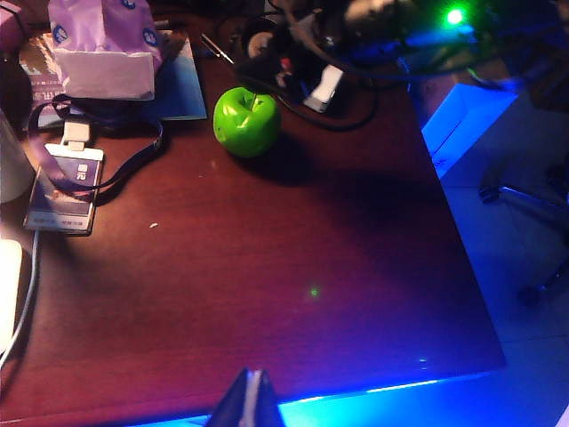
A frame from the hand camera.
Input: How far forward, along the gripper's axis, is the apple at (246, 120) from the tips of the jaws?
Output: About 38.0 centimetres, forward only.
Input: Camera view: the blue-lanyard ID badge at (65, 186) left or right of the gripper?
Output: Left, judging by the image.
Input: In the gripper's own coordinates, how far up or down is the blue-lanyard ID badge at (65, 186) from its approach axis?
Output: Move the gripper 10.2 centimetres down.
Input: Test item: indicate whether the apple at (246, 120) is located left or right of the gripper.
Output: Hmm, left.
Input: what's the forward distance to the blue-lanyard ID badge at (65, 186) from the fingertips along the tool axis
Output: 32.2 centimetres from the fingertips.
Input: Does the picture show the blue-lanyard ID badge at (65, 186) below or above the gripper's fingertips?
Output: In the picture, the blue-lanyard ID badge at (65, 186) is above the gripper's fingertips.
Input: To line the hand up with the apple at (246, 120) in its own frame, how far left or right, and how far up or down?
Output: Move 4.5 centimetres left and 4.7 centimetres down.
